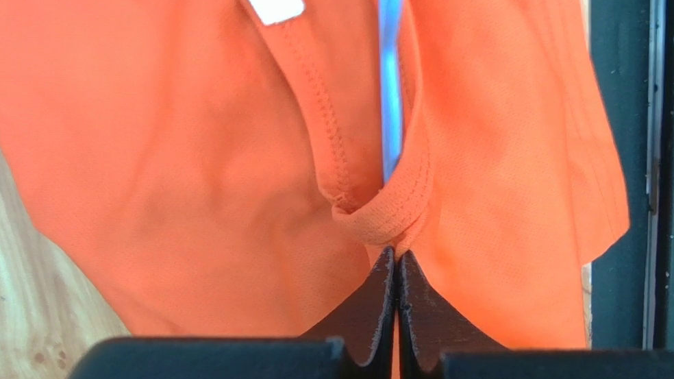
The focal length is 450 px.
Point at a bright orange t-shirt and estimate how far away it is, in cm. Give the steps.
Location: (183, 116)
Edge pixels: (3, 151), (615, 151)
Size in the image = 615 − 3 = 612 px
Real size ≈ 25.8 cm
Depth = focal length × real size ÷ size in the image = 450 × 25.8 ÷ 612 = 19.0 cm
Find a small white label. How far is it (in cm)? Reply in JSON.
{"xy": [286, 1], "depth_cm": 16.3}
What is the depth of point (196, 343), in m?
0.03
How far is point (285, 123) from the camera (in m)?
0.18
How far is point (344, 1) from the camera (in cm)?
16.6
